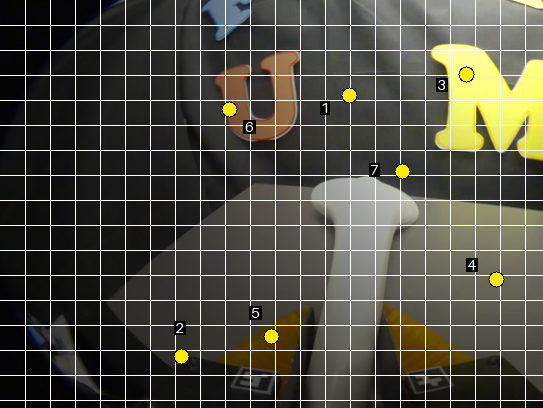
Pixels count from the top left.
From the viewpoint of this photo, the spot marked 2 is 133 mm away.
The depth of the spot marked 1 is 479 mm.
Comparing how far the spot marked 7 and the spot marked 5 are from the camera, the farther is the spot marked 7.
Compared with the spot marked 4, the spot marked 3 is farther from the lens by 189 mm.
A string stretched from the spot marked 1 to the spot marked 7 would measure 249 mm.
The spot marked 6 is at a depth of 661 mm.
